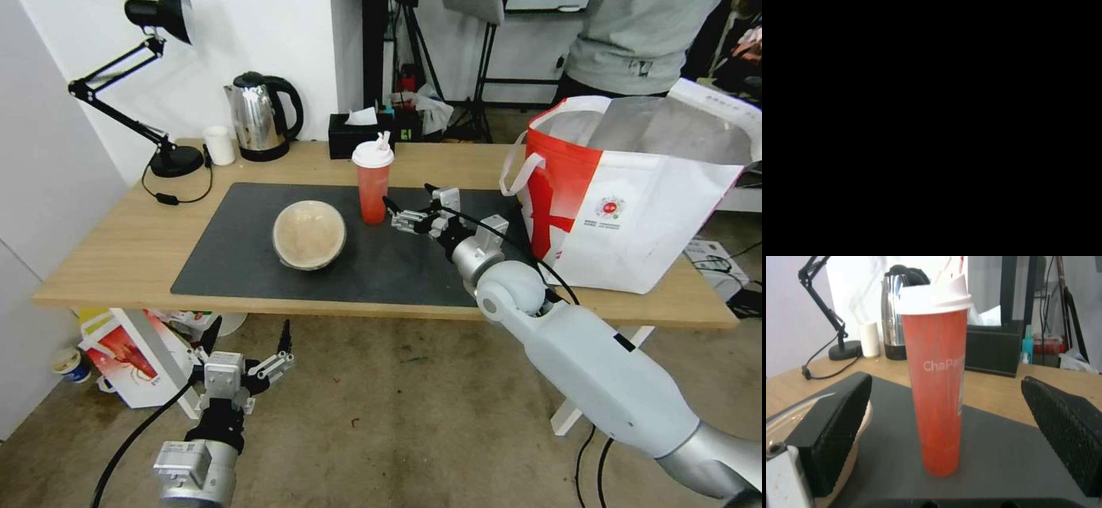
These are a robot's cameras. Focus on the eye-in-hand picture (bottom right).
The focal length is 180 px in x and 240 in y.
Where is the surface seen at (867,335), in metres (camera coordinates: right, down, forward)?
(-0.247, -0.128, 0.653)

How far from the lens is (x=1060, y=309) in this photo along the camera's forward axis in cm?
225.0

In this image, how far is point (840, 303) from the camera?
1.016 m

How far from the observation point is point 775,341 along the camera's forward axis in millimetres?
928

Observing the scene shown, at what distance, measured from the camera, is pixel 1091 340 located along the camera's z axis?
2283 millimetres

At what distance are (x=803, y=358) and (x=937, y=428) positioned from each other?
111.1 cm

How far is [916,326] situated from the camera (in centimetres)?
17.9

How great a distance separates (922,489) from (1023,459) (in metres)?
0.153

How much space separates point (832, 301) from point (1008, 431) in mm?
1109

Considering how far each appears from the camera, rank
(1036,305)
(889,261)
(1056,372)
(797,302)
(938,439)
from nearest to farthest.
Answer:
1. (938,439)
2. (1056,372)
3. (889,261)
4. (797,302)
5. (1036,305)

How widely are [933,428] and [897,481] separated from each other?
8.5cm

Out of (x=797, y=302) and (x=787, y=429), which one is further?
(x=797, y=302)

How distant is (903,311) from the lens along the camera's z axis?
0.587 ft

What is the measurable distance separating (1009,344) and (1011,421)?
0.185 m

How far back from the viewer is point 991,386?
449mm

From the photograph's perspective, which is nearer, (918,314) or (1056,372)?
(918,314)

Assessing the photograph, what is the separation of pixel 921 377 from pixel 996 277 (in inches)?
25.45

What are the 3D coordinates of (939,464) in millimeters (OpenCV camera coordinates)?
(8, 84, 243)

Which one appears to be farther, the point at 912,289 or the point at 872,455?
the point at 872,455

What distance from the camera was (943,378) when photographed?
0.653 feet

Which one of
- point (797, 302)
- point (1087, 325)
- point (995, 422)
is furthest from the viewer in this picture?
point (1087, 325)

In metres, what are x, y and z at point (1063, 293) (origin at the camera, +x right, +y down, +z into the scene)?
(1.436, -0.738, 1.982)

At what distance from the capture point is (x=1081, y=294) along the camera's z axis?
2206 millimetres
